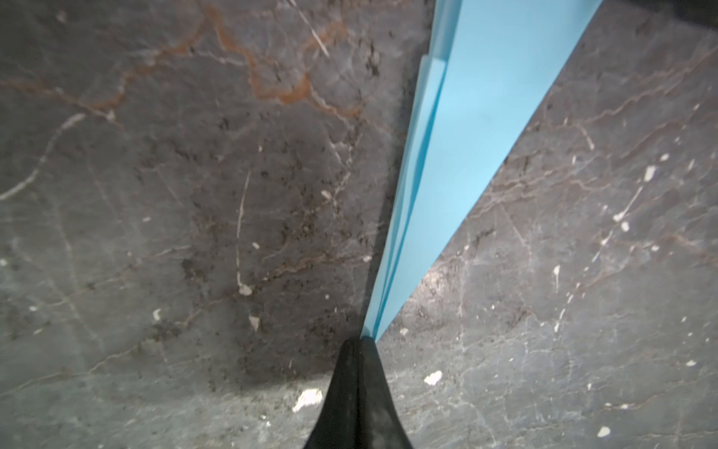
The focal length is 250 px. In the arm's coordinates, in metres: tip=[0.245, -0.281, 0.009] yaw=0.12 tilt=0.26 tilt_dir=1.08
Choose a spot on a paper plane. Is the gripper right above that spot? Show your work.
Paper plane: pixel (478, 128)
Going straight down, the gripper lands at: (355, 352)
Gap right in the image: about 0.039 m
Gap up in the image: about 0.077 m
Image right, in the arm's axes = (cos(yaw), sin(yaw)) = (cos(0.12), sin(0.12)) = (0.993, 0.120)
Image up, in the arm's axes = (-sin(yaw), cos(yaw)) = (-0.120, 0.993)
Move = gap right * image right + gap up * image up = 0.039 * (0.993, 0.120) + 0.077 * (-0.120, 0.993) = (0.029, 0.081) m
Goal = tip + move = (0.245, -0.281) + (0.029, 0.081) = (0.274, -0.200) m
Distance to move = sqrt(0.029^2 + 0.081^2) = 0.086 m
Lined up (within 0.02 m)? 0.086 >= 0.02, so no
